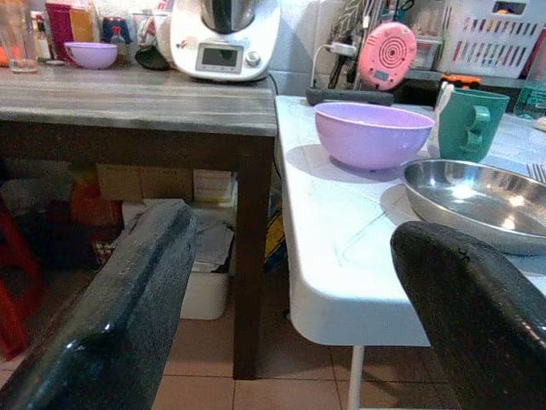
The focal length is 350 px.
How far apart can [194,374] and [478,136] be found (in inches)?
35.34

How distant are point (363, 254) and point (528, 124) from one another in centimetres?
79.1

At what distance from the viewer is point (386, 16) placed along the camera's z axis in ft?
2.716

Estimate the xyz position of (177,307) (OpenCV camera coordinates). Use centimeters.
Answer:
(-2.5, 2.6, 8.7)

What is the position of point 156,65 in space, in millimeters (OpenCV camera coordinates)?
(-364, -416, 1047)

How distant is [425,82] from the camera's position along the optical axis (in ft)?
2.960

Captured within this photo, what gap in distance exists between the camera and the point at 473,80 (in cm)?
79.7

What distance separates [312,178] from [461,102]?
20.9 cm

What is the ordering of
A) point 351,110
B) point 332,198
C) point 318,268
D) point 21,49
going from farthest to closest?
point 21,49
point 351,110
point 332,198
point 318,268

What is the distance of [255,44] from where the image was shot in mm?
908

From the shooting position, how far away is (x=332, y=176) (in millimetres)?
396

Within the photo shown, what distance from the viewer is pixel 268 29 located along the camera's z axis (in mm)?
919

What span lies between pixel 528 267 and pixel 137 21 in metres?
1.191

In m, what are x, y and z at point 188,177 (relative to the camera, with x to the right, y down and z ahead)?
(-0.289, -0.084, 1.141)

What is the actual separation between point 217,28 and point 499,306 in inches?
39.03

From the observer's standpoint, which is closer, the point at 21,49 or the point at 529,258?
the point at 529,258

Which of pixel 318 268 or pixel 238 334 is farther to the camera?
pixel 238 334

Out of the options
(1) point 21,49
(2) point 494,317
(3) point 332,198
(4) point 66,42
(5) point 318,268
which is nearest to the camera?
(2) point 494,317

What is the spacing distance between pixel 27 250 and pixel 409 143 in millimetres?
1147

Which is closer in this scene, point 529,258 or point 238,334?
point 529,258

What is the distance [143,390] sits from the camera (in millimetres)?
68

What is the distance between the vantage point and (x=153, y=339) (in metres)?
0.070

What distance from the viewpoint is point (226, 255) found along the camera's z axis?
1.018 metres
